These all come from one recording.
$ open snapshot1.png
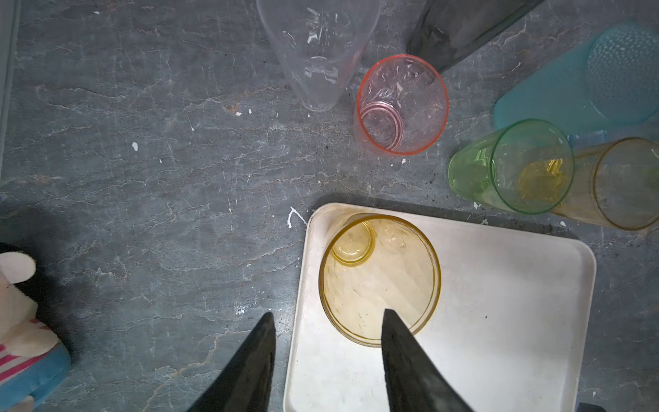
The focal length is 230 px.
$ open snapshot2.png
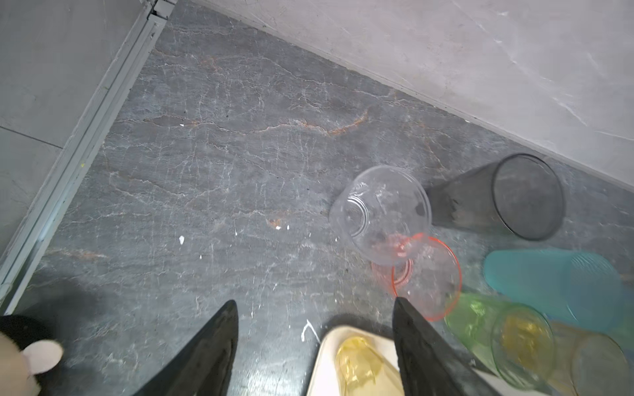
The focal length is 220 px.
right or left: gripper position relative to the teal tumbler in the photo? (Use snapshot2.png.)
Left.
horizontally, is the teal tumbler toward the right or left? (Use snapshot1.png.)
Right.
